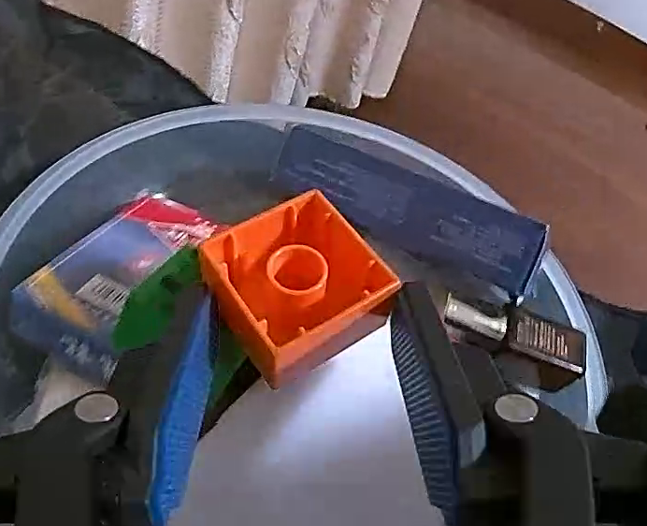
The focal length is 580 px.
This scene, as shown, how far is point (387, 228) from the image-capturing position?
0.190 meters

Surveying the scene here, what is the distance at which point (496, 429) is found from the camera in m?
0.081

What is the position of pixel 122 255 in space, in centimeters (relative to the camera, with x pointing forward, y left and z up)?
(17.6, 6.4, 0.1)

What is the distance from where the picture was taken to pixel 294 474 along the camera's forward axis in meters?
0.125

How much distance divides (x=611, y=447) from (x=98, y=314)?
12.7 centimetres

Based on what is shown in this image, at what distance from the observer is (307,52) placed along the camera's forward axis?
1.221 metres

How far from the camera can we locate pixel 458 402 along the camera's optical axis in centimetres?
8.6

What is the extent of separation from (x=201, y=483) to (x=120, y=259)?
0.273 ft

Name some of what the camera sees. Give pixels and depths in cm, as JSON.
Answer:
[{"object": "brown bottle", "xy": [514, 325], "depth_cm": 18.3}, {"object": "green brick", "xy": [155, 301], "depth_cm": 13.3}, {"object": "orange brick", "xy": [299, 282], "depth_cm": 12.5}, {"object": "long dark blue box", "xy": [403, 207], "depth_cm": 18.8}, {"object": "white block", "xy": [310, 480], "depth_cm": 12.5}, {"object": "blue-and-red box", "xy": [104, 273], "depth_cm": 16.3}]

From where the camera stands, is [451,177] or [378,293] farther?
[451,177]

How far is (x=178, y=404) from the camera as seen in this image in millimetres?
88

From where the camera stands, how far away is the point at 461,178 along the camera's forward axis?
0.250 metres

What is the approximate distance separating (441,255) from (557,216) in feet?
4.756

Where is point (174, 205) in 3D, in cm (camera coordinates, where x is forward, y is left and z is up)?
(21.9, 5.8, 2.2)

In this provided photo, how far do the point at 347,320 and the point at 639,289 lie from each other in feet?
5.093

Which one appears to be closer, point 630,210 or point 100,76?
point 100,76

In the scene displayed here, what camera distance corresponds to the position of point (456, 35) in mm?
1997

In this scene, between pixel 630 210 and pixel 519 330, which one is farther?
pixel 630 210
